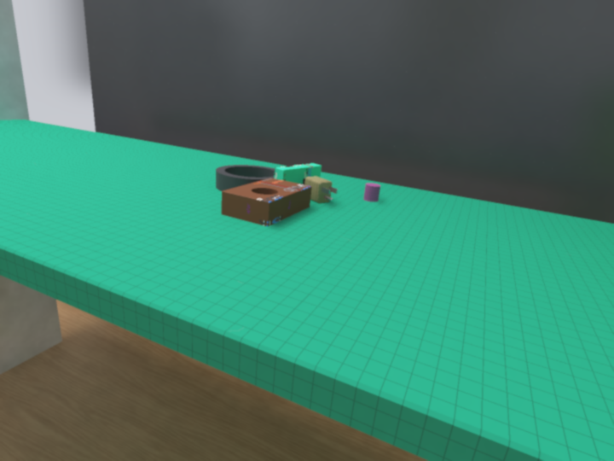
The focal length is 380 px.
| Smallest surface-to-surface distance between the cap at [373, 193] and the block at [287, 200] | 3.9 inches |
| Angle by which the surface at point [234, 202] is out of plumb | 0 deg |
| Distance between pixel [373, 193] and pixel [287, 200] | 6.3 inches |
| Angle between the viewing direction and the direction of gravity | 70 deg |
